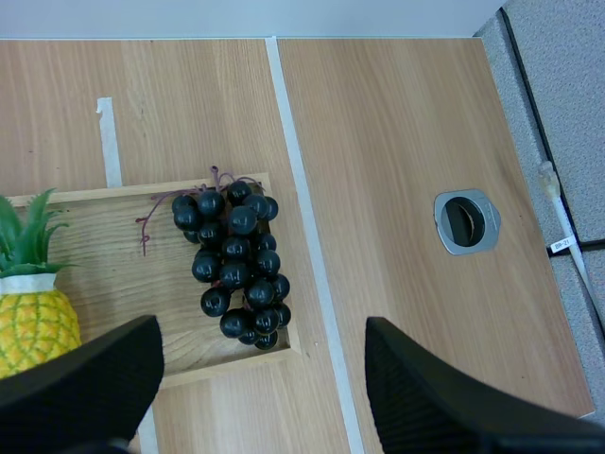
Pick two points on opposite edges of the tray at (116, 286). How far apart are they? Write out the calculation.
Actual span ~ 16.0 cm
Edge pixels: (150, 184), (193, 380)
Span in the image = sqrt((193 - 150)**2 + (380 - 184)**2) = 201 px
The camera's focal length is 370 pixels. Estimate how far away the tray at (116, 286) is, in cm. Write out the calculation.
Depth = focal length * actual span / span in the image = 370 * 16.0 / 201 = 29.5 cm
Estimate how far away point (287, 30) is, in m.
0.38
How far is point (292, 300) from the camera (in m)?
0.33
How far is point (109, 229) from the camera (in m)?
0.30
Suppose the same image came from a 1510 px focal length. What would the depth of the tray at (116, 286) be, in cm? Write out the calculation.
Depth = focal length * actual span / span in the image = 1510 * 16.0 / 201 = 120.2 cm
